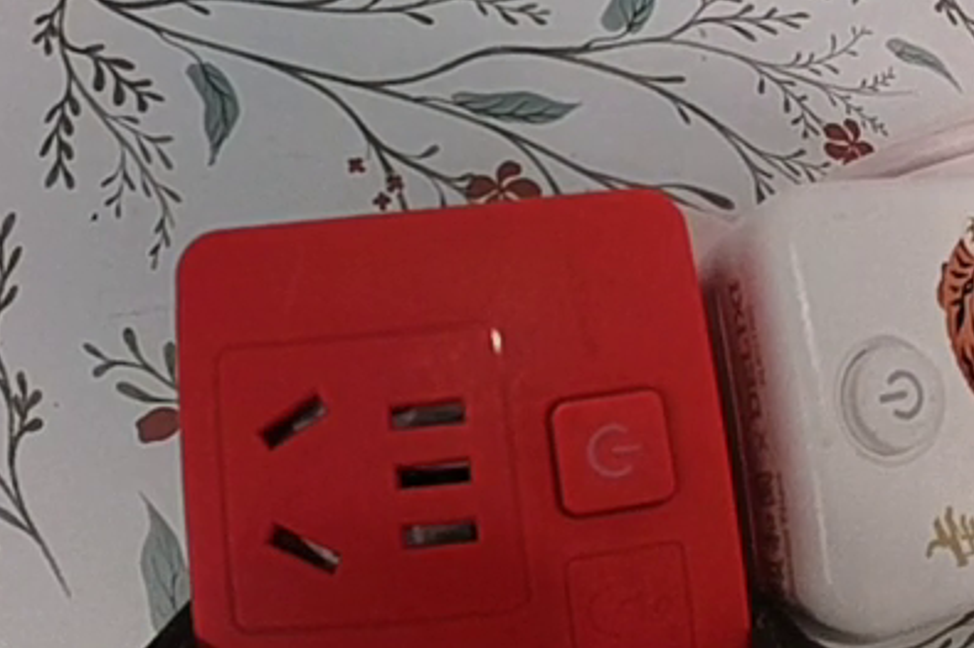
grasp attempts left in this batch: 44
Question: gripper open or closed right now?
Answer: Open, fingers apart

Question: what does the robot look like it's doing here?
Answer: It seems to be going in to grasp the red power socket.

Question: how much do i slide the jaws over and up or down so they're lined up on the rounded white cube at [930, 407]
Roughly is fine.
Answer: right by 54 millimetres, up by 29 millimetres

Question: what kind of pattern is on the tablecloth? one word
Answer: Floral

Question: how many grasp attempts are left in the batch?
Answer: There are 44 grasp attempts left in the batch.

